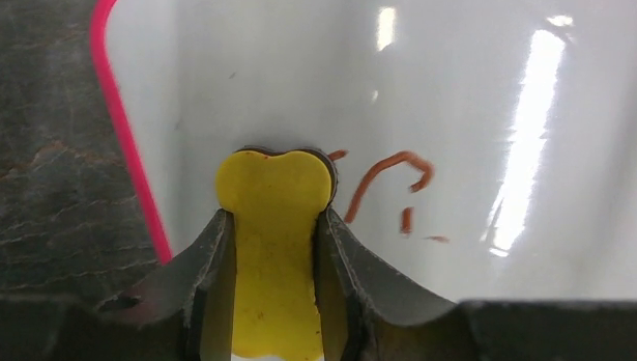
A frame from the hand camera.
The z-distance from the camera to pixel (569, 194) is 14.1 cm.
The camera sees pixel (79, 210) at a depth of 17.3 cm.
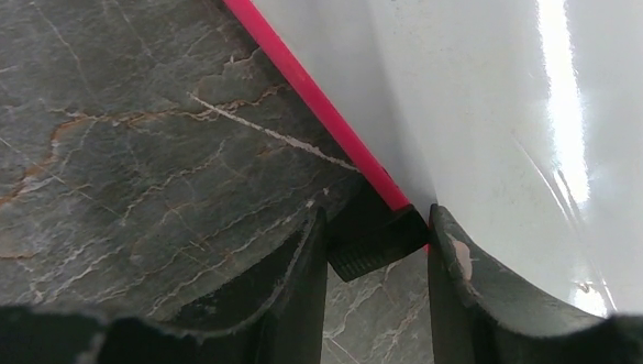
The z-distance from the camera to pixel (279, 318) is 7.4 cm.
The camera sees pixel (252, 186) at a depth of 14.9 cm.
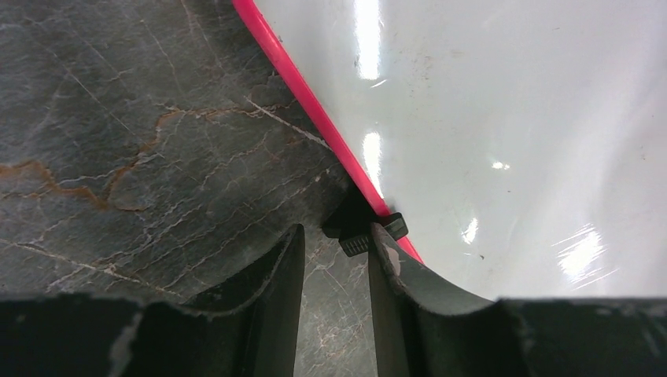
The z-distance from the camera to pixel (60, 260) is 10.0 cm.
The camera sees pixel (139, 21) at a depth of 10.6 cm.
